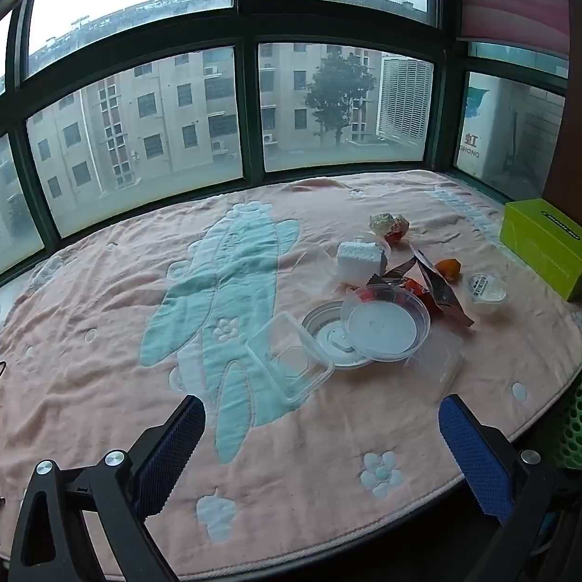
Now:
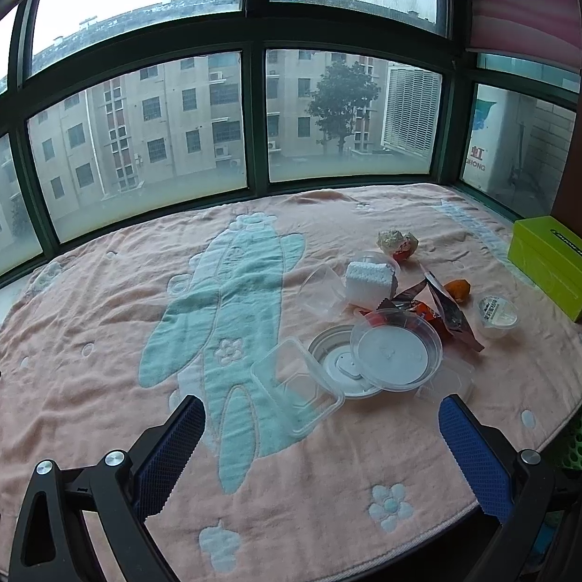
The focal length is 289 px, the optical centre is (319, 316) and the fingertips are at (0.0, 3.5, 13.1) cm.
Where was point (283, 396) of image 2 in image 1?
[277, 369]
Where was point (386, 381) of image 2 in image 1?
[376, 352]
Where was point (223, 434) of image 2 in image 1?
[220, 407]
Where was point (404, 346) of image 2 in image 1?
[393, 320]
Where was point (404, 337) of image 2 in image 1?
[393, 311]
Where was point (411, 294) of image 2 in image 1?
[401, 271]
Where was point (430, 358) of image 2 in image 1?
[418, 331]
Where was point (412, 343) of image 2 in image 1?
[401, 317]
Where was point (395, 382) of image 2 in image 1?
[385, 353]
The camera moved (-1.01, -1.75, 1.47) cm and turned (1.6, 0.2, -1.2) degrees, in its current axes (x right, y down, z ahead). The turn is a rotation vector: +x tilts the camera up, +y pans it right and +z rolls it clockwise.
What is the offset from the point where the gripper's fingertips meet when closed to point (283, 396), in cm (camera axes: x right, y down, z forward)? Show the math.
In image 1: (277, 369)
Lens distortion: too large to triangulate
Depth: about 28.2 cm
Right of the camera: about -3.6 cm
Down from the camera: about 8.1 cm
Offset = (right, down, depth) - fingertips = (-3.6, 8.1, 28.2) - (0.0, 3.5, 13.1) = (-3.6, 4.6, 15.1) cm
Would closing now pinch that exact spot? no
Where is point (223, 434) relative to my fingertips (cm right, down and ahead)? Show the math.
In image 1: (220, 407)
Lens distortion: too large to triangulate
Depth: about 24.9 cm
Right of the camera: about -9.1 cm
Down from the camera: about 11.3 cm
Offset = (right, down, depth) - fingertips = (-9.1, 11.3, 24.9) - (0.0, 3.5, 13.1) = (-9.1, 7.8, 11.8) cm
Would closing now pinch that exact spot? no
